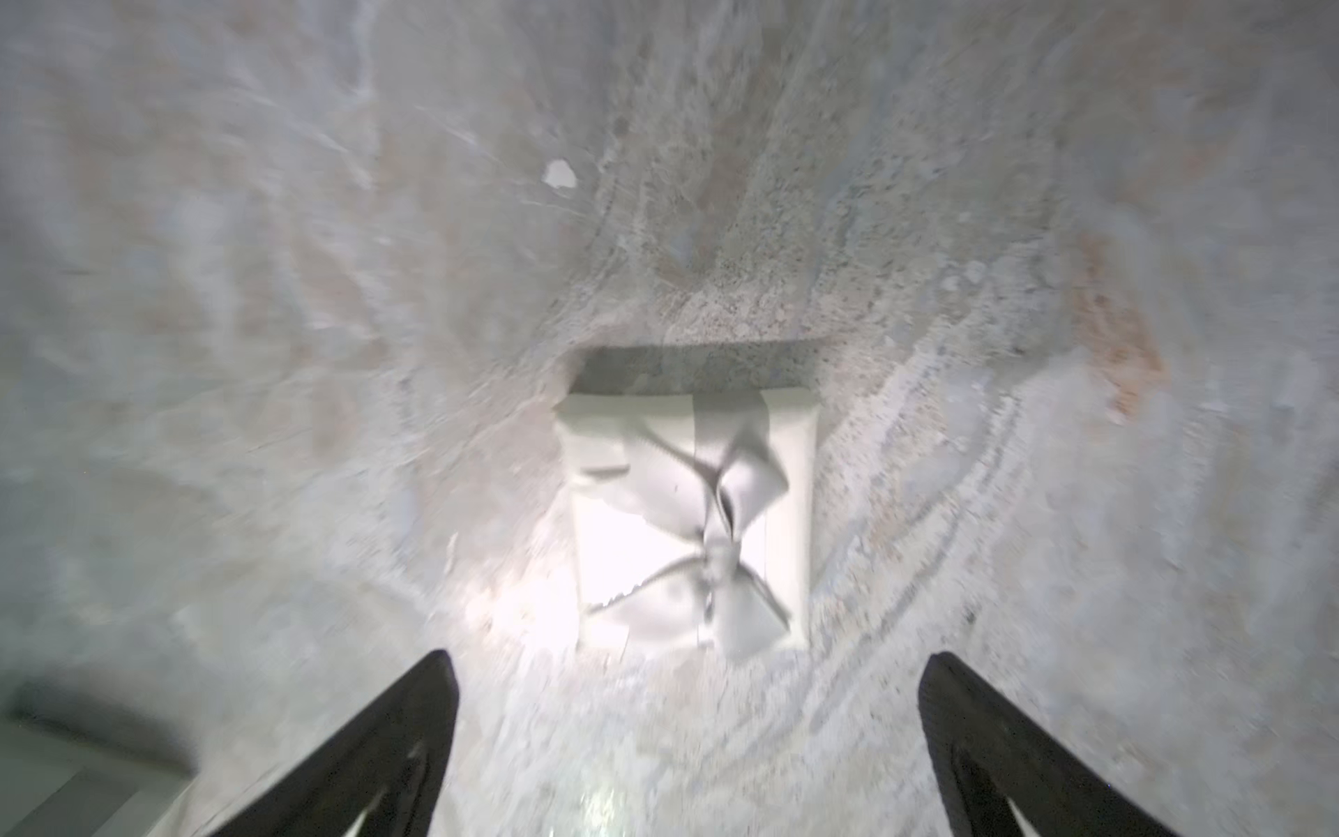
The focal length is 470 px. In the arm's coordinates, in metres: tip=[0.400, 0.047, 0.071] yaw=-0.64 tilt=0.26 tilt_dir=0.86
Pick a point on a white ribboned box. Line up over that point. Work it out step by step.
White ribboned box: at (625, 550)
Where the gripper would land: (681, 567)
Gap right in the picture ~ -0.016 m
Gap up in the picture ~ 0.004 m
Picture right, in the arm's axes = (cos(yaw), sin(yaw)) = (cos(-0.64), sin(-0.64)) = (0.802, -0.597)
Picture up, in the arm's axes = (-sin(yaw), cos(yaw)) = (0.597, 0.802)
Move = gap right * picture right + gap up * picture up = -0.016 * (0.802, -0.597) + 0.004 * (0.597, 0.802) = (-0.010, 0.013) m
Goal = tip + move = (0.400, 0.047) + (-0.010, 0.013) = (0.390, 0.060) m
Distance to move = sqrt((-0.010)**2 + 0.013**2) = 0.016 m
Lined up already (within 0.02 m)? 0.016 < 0.02, so yes
